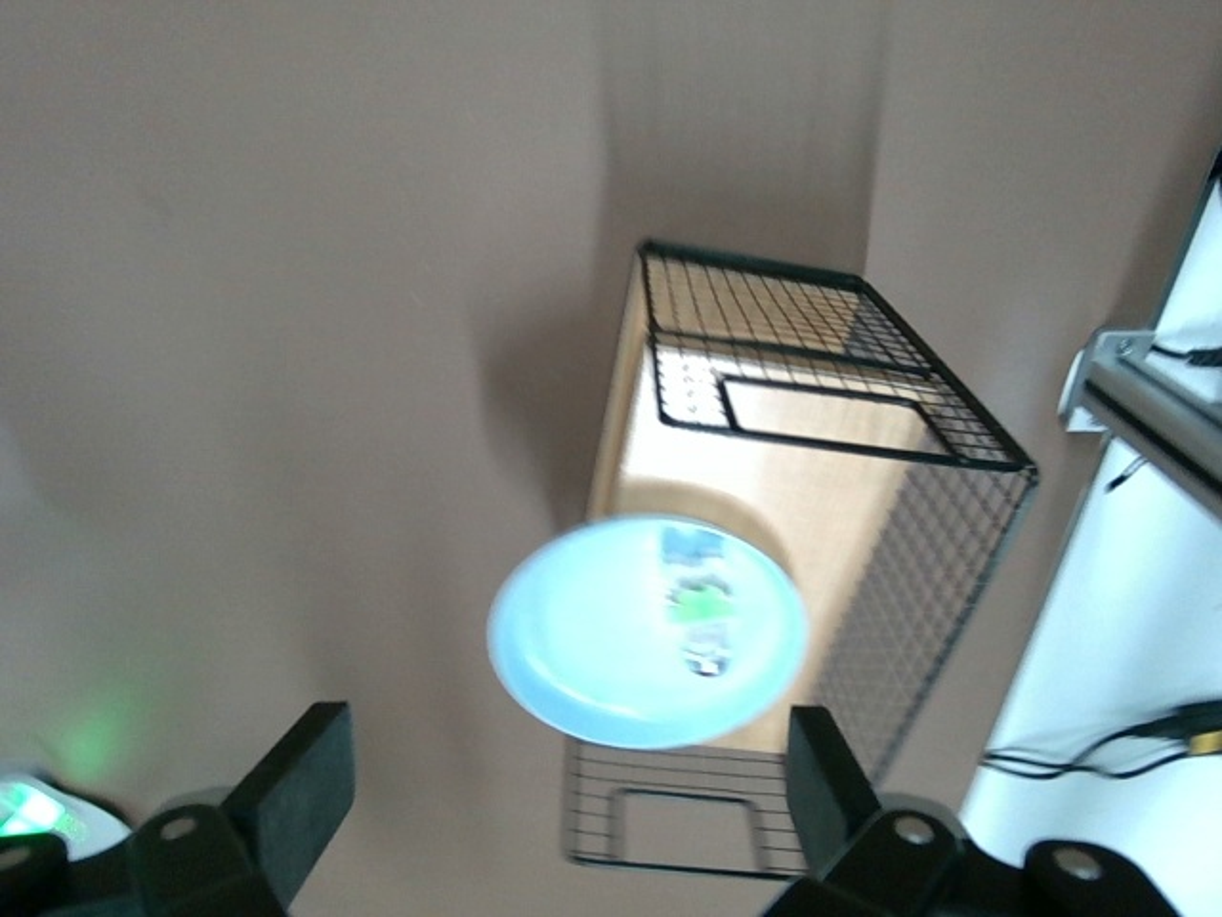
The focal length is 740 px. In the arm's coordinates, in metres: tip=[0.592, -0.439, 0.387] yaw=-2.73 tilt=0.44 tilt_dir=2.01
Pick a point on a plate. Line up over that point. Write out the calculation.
Plate: at (646, 631)
Spot straight below the gripper: (590, 268)
Offset right in the picture ≈ 0.030 m
Offset up in the picture ≈ -0.183 m
Picture right, in the arm's axes = (cos(yaw), sin(yaw)) = (cos(-2.73), sin(-2.73)) = (-0.916, -0.400)
Picture up, in the arm's axes = (-sin(yaw), cos(yaw)) = (0.400, -0.916)
Move = offset right × picture right + offset up × picture up = 0.030 × (-0.916, -0.400) + (-0.183) × (0.400, -0.916) = (-0.101, 0.156) m
Goal = tip + move = (0.592, -0.439) + (-0.101, 0.156) = (0.491, -0.283) m
Length of the move = √((-0.101)² + 0.156²) = 0.186 m
Already lined up (within 0.02 m)? 0.186 ≥ 0.02, so no
